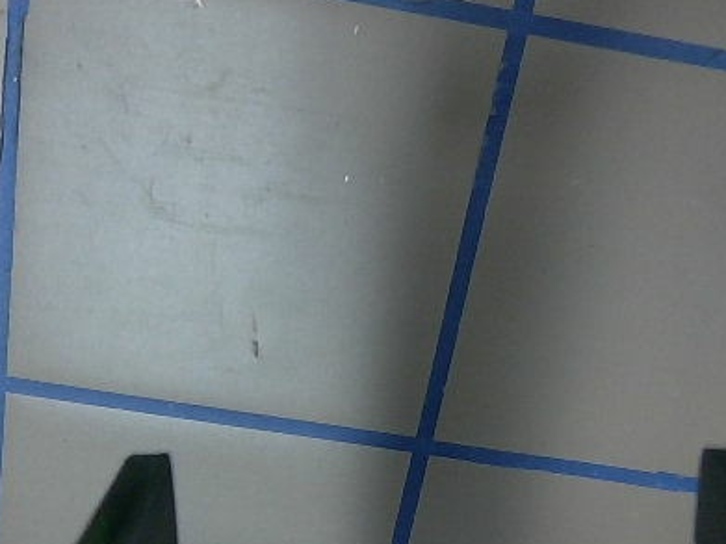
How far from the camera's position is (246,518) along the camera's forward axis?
513 mm

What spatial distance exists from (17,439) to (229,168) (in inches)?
7.92

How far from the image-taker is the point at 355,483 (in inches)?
19.90

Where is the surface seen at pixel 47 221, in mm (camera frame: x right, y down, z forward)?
(-164, -26, 452)

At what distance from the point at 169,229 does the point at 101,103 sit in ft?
0.24

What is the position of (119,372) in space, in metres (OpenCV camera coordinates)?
(-0.134, 0.055, 0.481)

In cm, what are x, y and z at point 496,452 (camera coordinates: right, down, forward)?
(7.7, 10.3, 50.0)

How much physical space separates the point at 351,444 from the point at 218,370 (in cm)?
8.7

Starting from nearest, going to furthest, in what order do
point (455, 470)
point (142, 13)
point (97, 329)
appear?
1. point (142, 13)
2. point (97, 329)
3. point (455, 470)

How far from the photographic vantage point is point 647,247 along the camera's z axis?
459mm

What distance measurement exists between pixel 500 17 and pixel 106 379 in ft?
0.93

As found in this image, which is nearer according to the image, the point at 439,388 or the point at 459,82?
the point at 459,82

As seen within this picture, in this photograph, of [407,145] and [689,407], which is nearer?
[407,145]

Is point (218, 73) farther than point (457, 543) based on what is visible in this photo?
No

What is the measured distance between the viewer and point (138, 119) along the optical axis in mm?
435

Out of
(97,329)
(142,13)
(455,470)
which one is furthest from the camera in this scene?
(455,470)

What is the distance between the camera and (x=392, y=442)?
497 mm

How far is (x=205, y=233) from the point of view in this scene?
0.46 metres

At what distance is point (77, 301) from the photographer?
467 mm

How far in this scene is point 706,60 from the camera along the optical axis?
0.43m

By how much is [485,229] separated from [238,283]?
0.439 ft

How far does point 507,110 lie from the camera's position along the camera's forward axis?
43.4 centimetres

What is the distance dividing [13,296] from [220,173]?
0.432 feet
